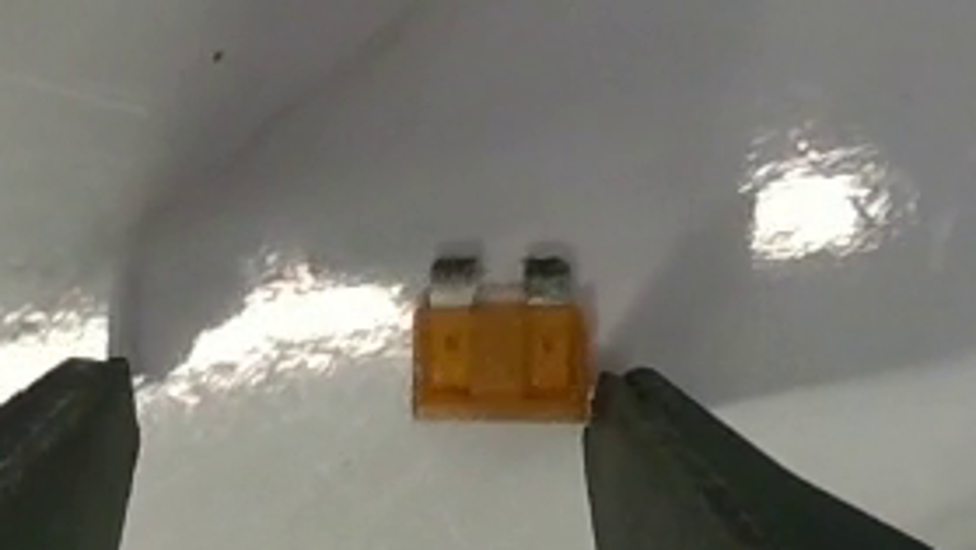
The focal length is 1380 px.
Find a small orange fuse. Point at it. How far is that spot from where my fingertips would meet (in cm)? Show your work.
Where the fingertips would meet: pixel (331, 393), depth ≈ 14.9 cm
Small orange fuse: pixel (501, 355), depth ≈ 14.7 cm
Ahead = object depth - fingertip depth = 14.7 - 14.9 = -0.2 cm
Right of the fingertips ≈ 1.8 cm
Down from the fingertips ≈ -0.4 cm
Distance = sqrt(ahead^2 + right^2 + down^2) = sqrt((-0.2)^2 + 1.8^2 + (-0.4)^2) = 1.9 cm
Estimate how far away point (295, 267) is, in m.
0.148
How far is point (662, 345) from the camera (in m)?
0.149
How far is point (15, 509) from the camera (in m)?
0.104
